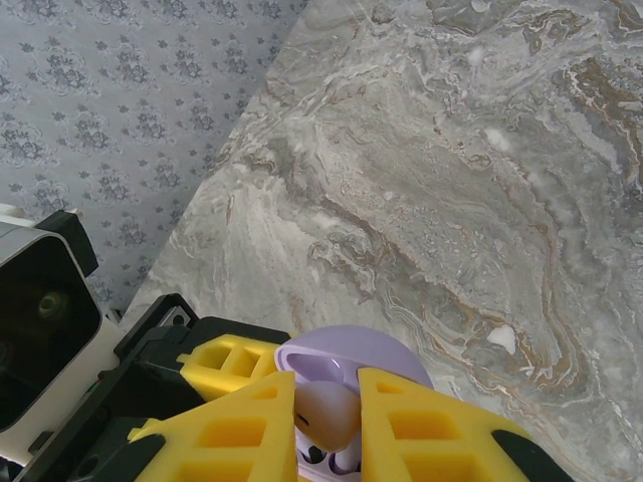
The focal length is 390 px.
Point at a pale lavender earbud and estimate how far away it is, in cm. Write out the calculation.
Location: (324, 414)
Endpoints: (327, 382), (327, 452)
Size in the image = 452 − 382 = 70 px
True size ≈ 1.5 cm
Distance from the camera = focal length × true size / size in the image = 390 × 1.5 / 70 = 8.4 cm
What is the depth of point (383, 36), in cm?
50.8
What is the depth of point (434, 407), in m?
0.071
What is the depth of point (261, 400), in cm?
7.7
